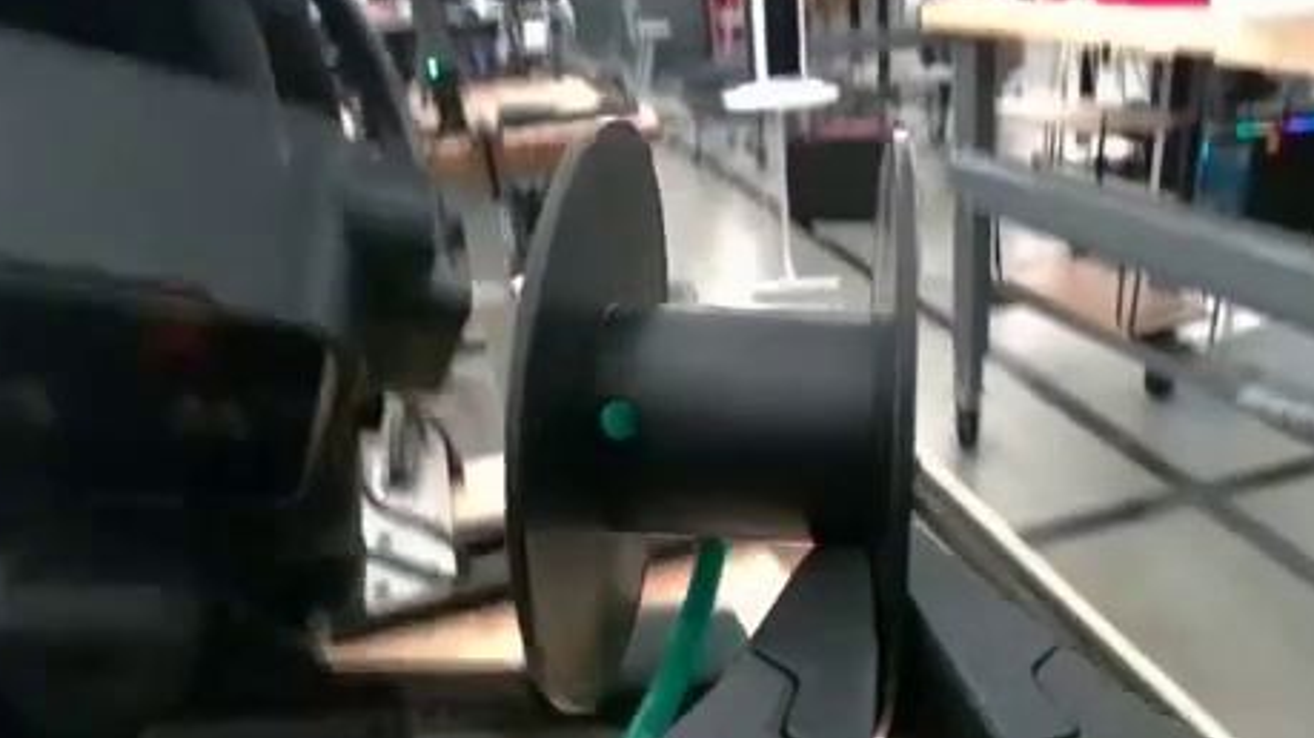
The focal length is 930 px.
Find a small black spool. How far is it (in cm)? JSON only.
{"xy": [705, 419], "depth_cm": 11.1}
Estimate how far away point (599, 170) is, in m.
0.113
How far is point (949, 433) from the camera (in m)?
2.380
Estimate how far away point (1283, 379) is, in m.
1.417
